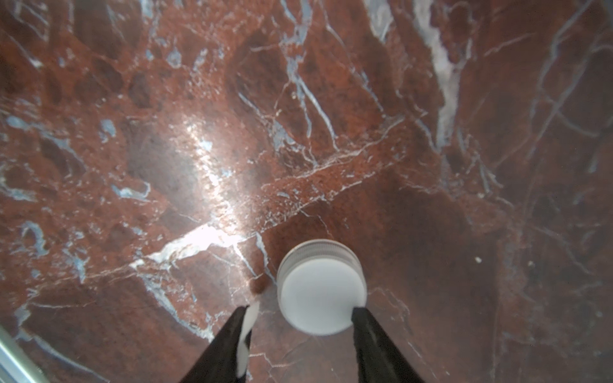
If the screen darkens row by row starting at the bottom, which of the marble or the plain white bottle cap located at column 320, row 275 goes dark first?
The plain white bottle cap
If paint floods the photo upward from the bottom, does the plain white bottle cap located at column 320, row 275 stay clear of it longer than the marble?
No
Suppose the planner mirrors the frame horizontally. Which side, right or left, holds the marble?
Right
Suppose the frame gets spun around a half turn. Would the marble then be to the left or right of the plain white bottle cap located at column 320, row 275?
Right
